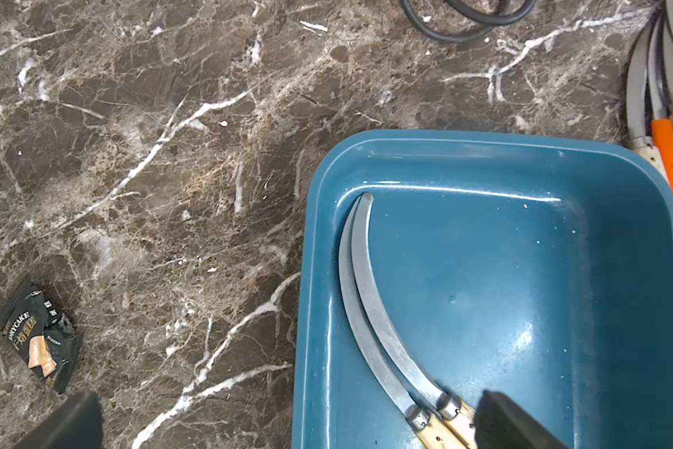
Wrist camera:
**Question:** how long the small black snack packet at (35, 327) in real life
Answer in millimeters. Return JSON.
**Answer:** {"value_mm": 77}

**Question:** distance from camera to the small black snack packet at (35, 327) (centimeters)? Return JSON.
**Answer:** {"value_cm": 29.7}

